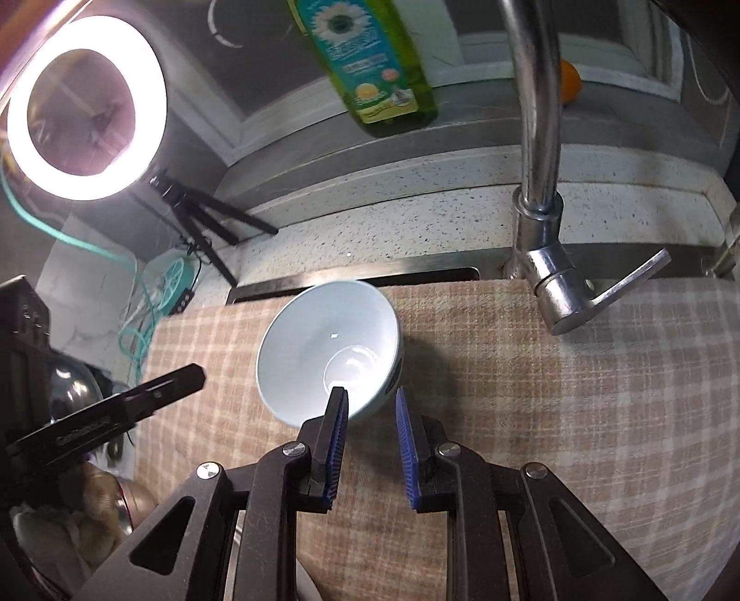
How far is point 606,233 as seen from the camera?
211 millimetres

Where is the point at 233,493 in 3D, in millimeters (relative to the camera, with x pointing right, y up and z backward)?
(-39, -48, -63)

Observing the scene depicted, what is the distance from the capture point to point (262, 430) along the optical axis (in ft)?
0.814

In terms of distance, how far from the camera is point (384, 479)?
190mm

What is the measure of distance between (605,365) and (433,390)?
0.134 m

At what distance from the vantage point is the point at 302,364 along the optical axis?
0.717ft

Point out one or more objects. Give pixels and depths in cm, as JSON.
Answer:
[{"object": "pale blue bowl", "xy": [320, 342], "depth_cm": 22.3}, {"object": "sink", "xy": [416, 272], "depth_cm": 28.2}, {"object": "checked cloth", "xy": [577, 393], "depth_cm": 15.7}, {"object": "faucet", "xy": [536, 185], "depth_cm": 12.9}]

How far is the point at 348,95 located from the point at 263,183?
178 millimetres

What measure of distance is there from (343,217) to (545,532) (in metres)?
0.377

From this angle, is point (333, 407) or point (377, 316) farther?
point (377, 316)

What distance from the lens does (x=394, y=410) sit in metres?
0.208

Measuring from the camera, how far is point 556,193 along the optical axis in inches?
5.33

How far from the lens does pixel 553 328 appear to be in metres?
0.165

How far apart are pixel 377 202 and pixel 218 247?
0.317 meters

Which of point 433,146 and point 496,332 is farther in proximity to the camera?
point 433,146

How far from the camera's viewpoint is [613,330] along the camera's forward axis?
6.22 inches

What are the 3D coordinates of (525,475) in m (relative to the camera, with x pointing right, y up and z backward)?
(0.043, -0.043, -0.063)

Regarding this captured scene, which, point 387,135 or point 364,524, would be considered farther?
point 387,135
